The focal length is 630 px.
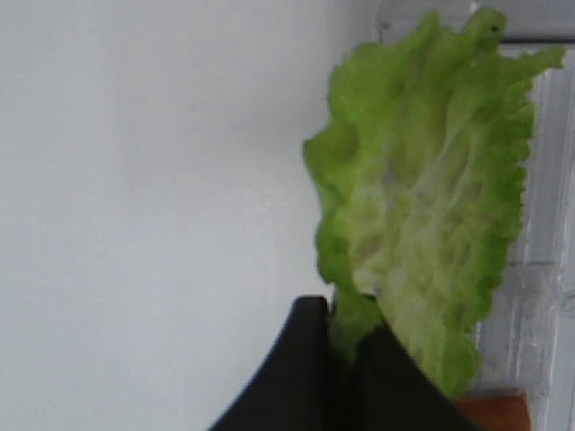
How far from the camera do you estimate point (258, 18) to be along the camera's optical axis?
0.176 meters

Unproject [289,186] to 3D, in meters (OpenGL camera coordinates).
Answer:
(0.001, 0.009, -0.192)

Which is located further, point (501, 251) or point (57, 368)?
point (57, 368)

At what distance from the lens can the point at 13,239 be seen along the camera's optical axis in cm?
20.4

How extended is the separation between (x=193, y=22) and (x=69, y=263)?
0.086 meters

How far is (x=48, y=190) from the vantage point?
0.648 ft

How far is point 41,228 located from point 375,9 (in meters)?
0.122

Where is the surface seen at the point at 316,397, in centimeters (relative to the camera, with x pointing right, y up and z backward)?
(0.4, -2.4, -8.5)

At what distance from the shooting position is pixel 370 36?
0.176m

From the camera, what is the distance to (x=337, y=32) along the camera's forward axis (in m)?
0.176

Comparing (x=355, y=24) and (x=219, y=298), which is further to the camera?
(x=219, y=298)

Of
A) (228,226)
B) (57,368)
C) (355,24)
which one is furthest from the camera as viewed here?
(57,368)

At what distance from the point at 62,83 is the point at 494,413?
17.1cm

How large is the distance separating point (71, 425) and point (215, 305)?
6.7cm

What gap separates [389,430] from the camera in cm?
7.5

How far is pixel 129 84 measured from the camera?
185 mm

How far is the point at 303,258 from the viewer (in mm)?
200

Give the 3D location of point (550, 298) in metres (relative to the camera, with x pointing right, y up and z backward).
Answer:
(0.084, -0.026, -0.199)

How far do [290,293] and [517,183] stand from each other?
7.8 centimetres

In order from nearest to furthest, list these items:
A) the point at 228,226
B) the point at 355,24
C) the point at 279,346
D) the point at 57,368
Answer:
the point at 279,346 < the point at 355,24 < the point at 228,226 < the point at 57,368

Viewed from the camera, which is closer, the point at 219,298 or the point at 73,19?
the point at 73,19

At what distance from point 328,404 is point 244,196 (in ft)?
0.330

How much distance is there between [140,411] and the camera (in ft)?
0.727
